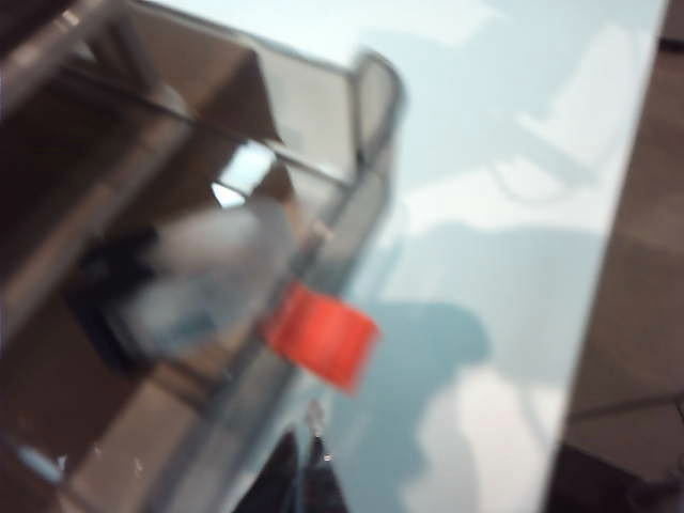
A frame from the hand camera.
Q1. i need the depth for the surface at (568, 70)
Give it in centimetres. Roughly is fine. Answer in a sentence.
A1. I'd estimate 32 cm.

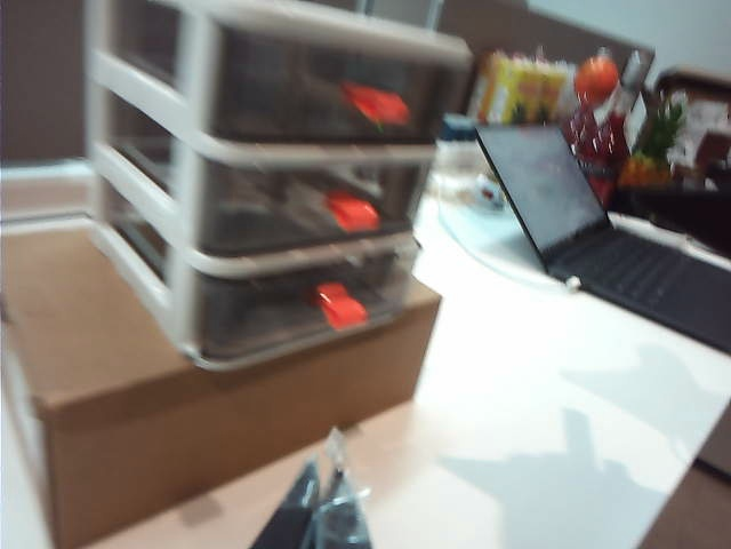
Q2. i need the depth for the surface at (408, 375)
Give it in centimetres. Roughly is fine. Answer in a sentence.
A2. I'd estimate 36 cm.

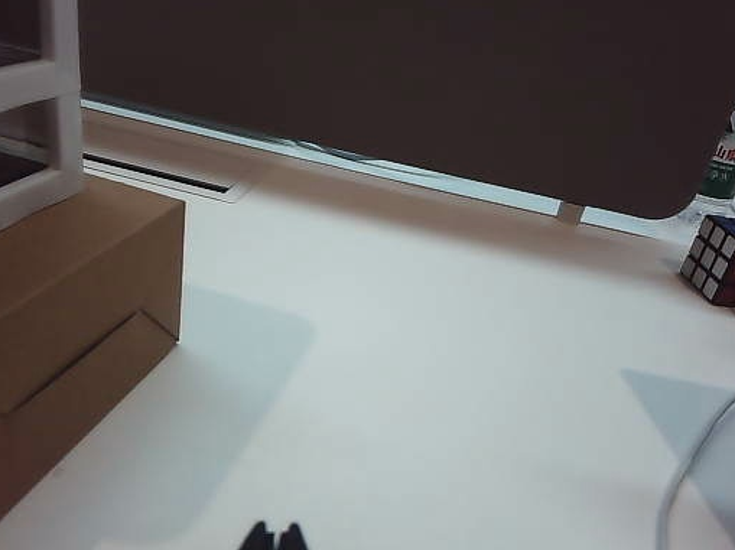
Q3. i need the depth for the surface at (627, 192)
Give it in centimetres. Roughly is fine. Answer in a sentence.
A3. I'd estimate 62 cm.

